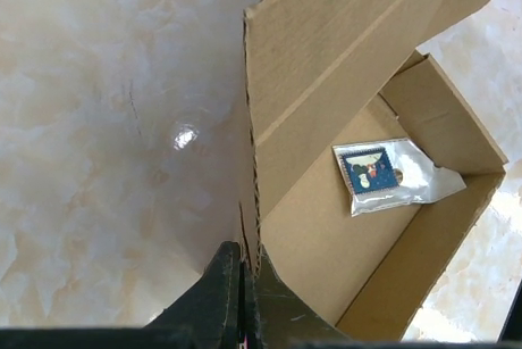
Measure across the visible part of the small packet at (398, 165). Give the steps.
Physical size ~ 4.5 cm
Edges: (394, 140), (405, 204)
Size in pixels = sqrt((405 - 394)**2 + (204 - 140)**2) = 65 px
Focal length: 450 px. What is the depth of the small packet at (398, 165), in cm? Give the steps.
Depth = focal length * physical size / size in pixels = 450 * 4.5 / 65 = 31.2 cm
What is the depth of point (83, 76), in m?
0.250
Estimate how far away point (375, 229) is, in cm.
29.6
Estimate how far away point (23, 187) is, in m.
0.233
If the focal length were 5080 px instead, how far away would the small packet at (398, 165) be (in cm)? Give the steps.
Depth = focal length * physical size / size in pixels = 5080 * 4.5 / 65 = 351.7 cm
